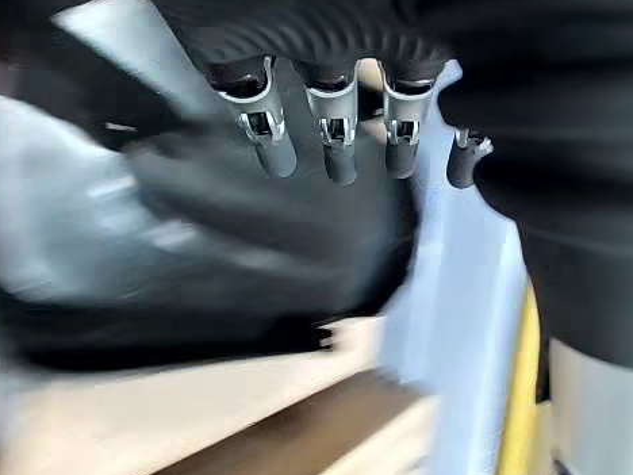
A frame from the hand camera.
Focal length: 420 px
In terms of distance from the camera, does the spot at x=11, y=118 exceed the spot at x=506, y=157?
yes
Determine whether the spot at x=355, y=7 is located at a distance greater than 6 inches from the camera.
no
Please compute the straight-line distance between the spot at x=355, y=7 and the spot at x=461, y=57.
My estimate is 0.8 inches.
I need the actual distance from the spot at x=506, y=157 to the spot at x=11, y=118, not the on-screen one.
approx 6.7 inches
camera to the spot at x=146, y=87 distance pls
The spot at x=146, y=87 sits about 7.3 inches away.
